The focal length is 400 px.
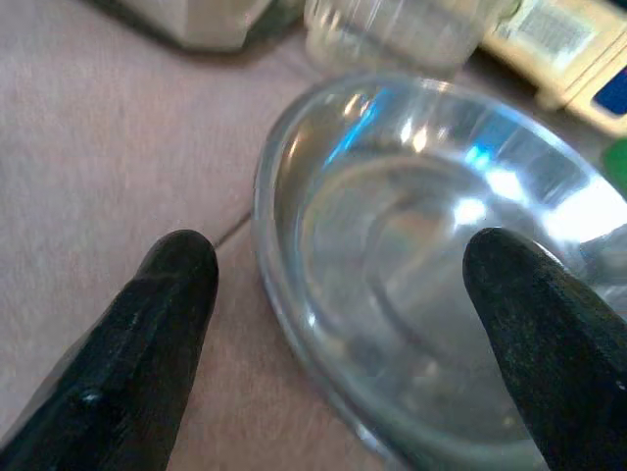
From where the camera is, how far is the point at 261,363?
4.49 inches

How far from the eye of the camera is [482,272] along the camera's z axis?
9.4 centimetres

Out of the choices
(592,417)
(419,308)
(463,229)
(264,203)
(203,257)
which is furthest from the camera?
(463,229)

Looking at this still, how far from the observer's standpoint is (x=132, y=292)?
7.0 cm

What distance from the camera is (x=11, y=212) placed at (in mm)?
116

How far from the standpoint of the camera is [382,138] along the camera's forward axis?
167 millimetres

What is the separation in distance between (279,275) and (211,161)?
68 mm

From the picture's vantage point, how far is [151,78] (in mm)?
159

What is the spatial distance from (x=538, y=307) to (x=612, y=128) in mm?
202

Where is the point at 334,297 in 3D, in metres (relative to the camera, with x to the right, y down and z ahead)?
(0.006, 0.020, 0.131)

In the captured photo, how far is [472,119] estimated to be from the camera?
0.569 ft

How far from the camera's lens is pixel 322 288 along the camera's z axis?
0.132m

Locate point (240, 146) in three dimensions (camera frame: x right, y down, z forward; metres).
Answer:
(-0.030, -0.036, 0.156)

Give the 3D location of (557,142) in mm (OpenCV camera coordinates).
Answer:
(108, -42, 175)

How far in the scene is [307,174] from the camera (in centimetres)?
14.7

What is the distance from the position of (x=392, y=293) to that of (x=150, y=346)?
0.093 m

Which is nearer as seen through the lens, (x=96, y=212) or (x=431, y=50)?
(x=96, y=212)

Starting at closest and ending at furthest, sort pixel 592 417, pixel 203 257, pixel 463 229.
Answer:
pixel 592 417, pixel 203 257, pixel 463 229

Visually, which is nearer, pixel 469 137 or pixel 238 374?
pixel 238 374

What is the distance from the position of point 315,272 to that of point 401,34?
0.124 metres

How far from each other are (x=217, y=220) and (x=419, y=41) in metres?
0.130

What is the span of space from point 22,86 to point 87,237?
0.219 ft

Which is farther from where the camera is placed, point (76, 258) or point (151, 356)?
point (76, 258)
